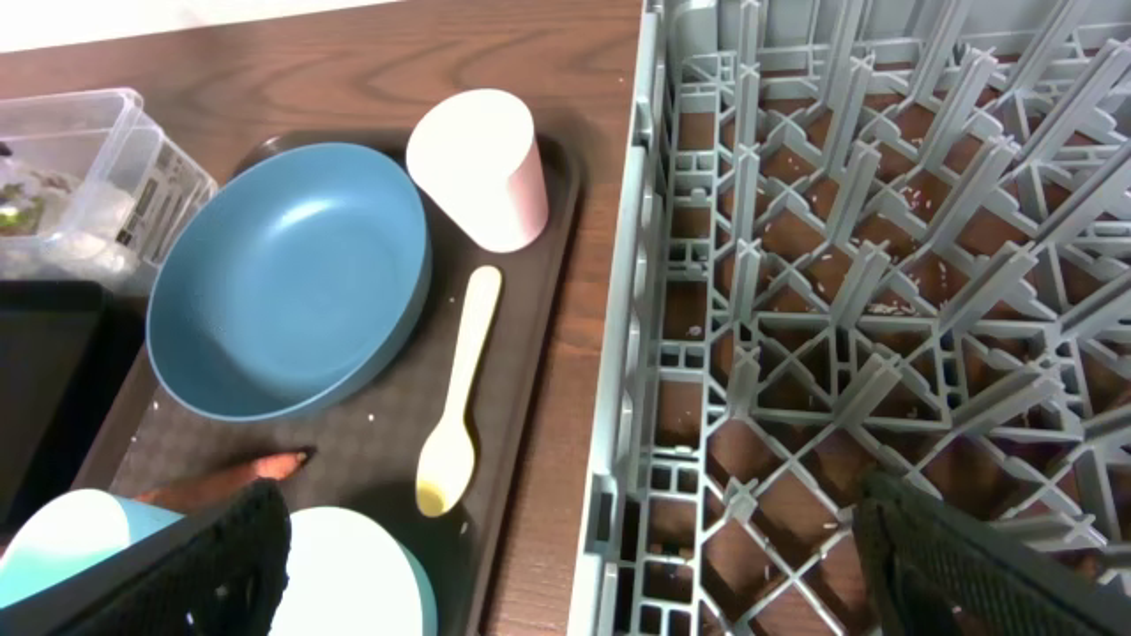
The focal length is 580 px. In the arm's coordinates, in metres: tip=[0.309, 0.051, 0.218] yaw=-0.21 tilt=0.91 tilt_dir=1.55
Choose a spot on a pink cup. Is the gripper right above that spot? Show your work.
Pink cup: pixel (472, 159)
Where the gripper would land: (664, 575)
Error right in the picture ≈ -0.087 m
Error up in the picture ≈ 0.217 m
Picture right, in the arm's axes = (cos(yaw), sin(yaw)) = (cos(-0.21), sin(-0.21)) = (0.978, -0.208)
Picture up, in the arm's axes = (-sin(yaw), cos(yaw)) = (0.208, 0.978)
Move = error right · picture right + error up · picture up = -0.087 · (0.978, -0.208) + 0.217 · (0.208, 0.978) = (-0.040, 0.230) m
Goal = tip + move = (0.309, 0.051) + (-0.040, 0.230) = (0.269, 0.281) m
Length of the move = √((-0.040)² + 0.230²) = 0.233 m
Lined up (within 0.02 m)? 0.233 ≥ 0.02, so no
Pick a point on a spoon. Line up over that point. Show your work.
Spoon: pixel (446, 467)
Where the gripper would land: (664, 575)
Error right in the picture ≈ -0.121 m
Error up in the picture ≈ 0.058 m
Picture right, in the arm's axes = (cos(yaw), sin(yaw)) = (cos(-0.21), sin(-0.21)) = (0.978, -0.208)
Picture up, in the arm's axes = (-sin(yaw), cos(yaw)) = (0.208, 0.978)
Move = error right · picture right + error up · picture up = -0.121 · (0.978, -0.208) + 0.058 · (0.208, 0.978) = (-0.106, 0.082) m
Goal = tip + move = (0.309, 0.051) + (-0.106, 0.082) = (0.203, 0.133) m
Length of the move = √((-0.106)² + 0.082²) = 0.134 m
Lined up before the move (within 0.02 m)? 0.134 ≥ 0.02, so no
